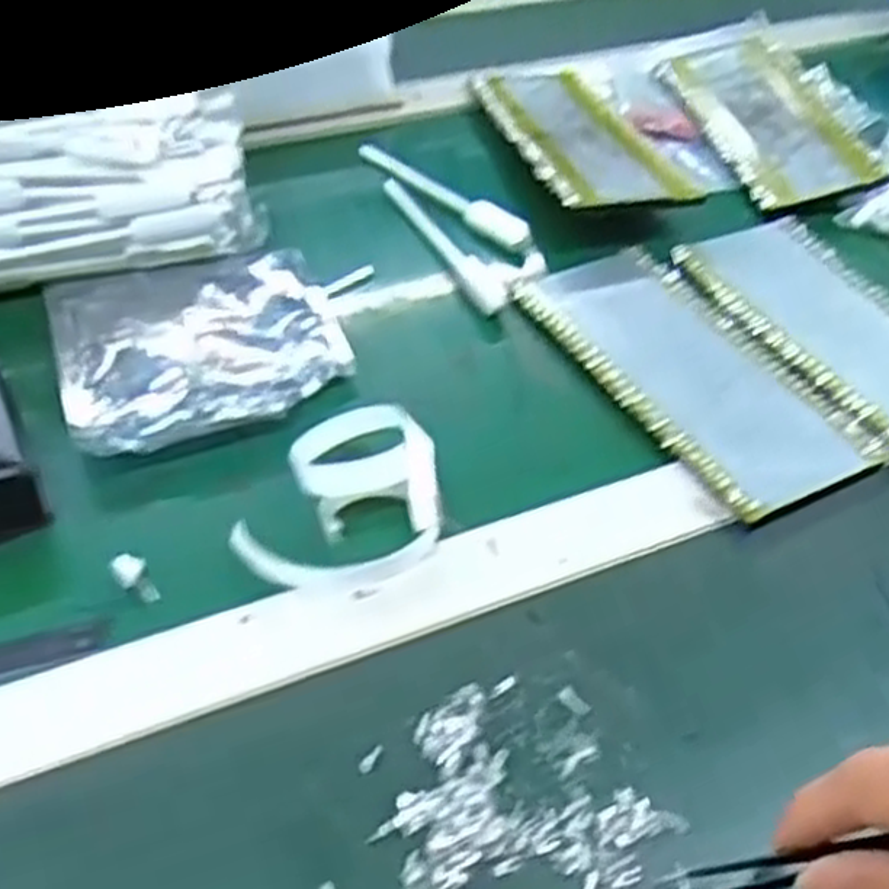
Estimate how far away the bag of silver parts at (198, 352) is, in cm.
53.7
